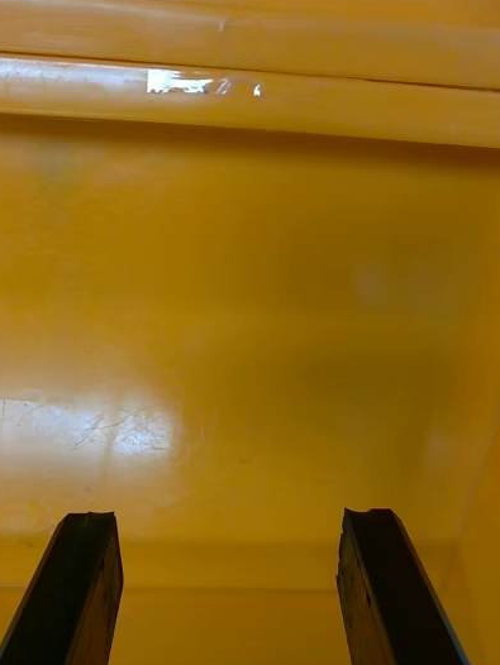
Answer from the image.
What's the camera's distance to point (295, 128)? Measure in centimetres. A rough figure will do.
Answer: Approximately 14 centimetres.
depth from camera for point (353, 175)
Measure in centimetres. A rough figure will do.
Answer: Point (353, 175) sits about 21 centimetres away.
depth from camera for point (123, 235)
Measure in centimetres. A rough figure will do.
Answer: Close to 21 centimetres.
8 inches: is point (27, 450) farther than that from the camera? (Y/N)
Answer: Y
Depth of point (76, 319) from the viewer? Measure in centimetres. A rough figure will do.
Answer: About 23 centimetres.
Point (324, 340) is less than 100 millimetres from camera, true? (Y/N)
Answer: N
